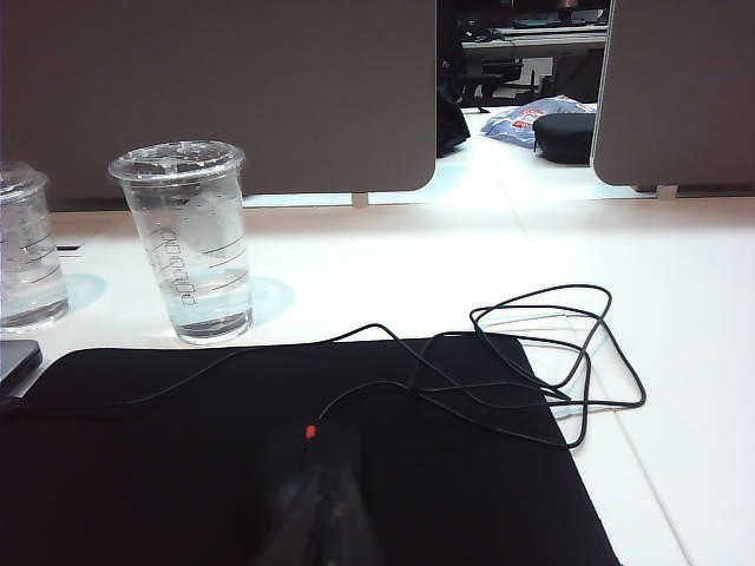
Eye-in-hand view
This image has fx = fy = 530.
Advance the TCP 70 cm along its approach direction: would it remain short of the cup at (x=179, y=185)? Write 1 for yes and 0 for no. 0
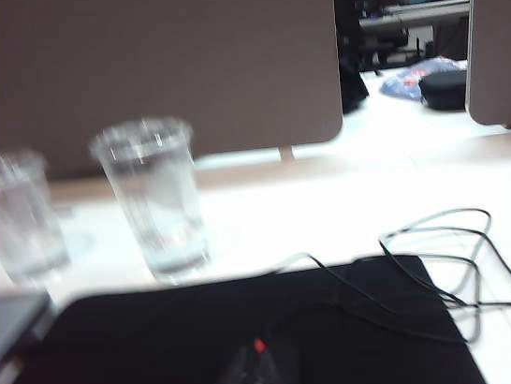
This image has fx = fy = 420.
Advance the TCP 50 cm along its approach direction: would it remain short of the cup at (x=144, y=155)? Write 1 for yes and 0 for no. 0
